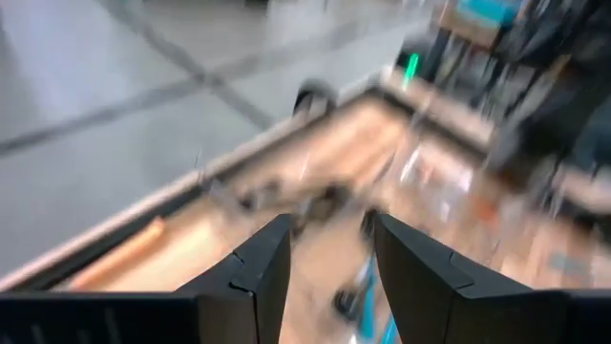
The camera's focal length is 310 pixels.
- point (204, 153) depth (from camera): 67.7 in
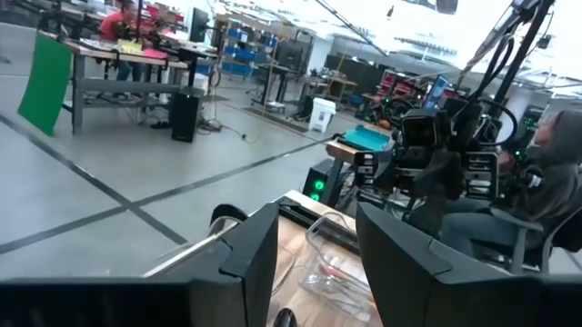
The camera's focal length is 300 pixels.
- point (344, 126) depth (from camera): 212.7 in
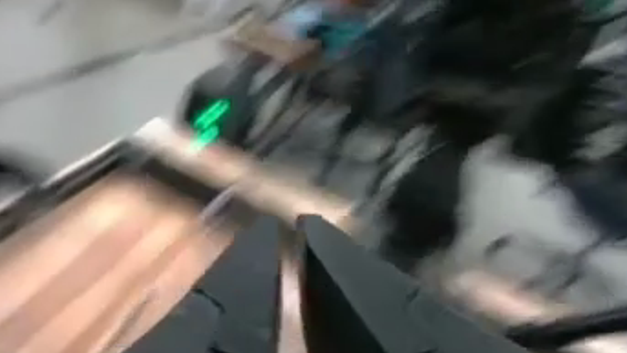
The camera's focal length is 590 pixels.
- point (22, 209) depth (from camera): 22.3 in
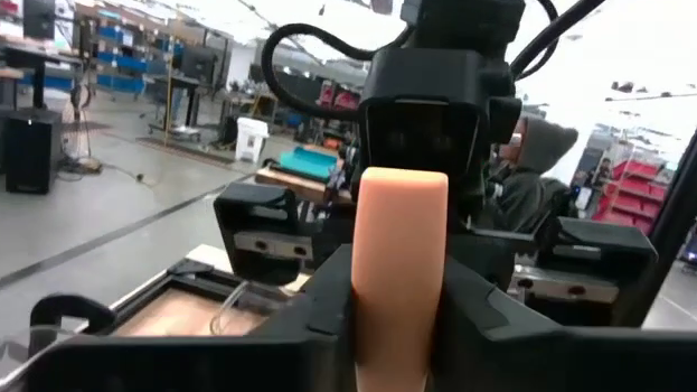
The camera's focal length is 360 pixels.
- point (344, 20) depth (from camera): 198.4 in
